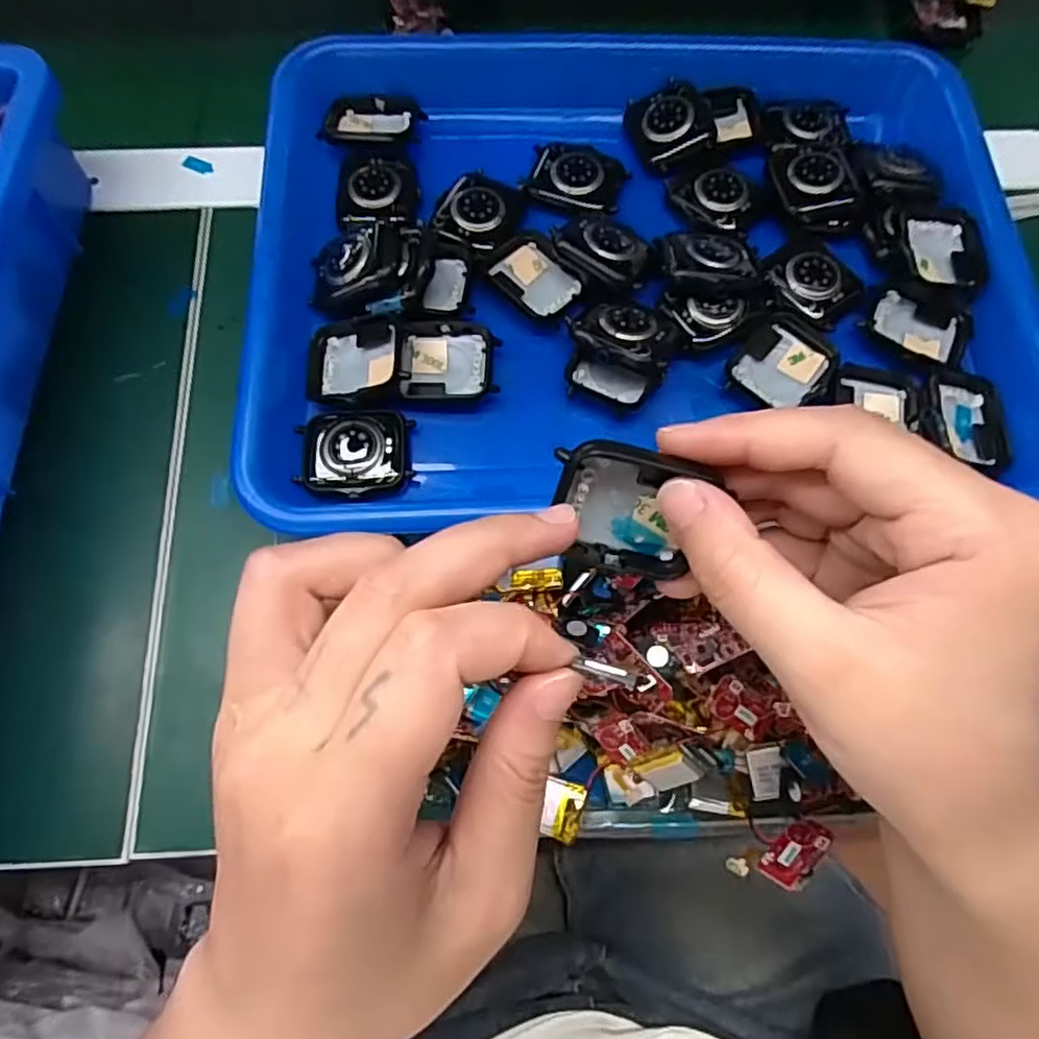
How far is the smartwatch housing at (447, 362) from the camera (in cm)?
28.3
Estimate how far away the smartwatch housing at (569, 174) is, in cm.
31.5
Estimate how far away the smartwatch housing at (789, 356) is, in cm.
28.8
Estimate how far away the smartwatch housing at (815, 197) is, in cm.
31.3
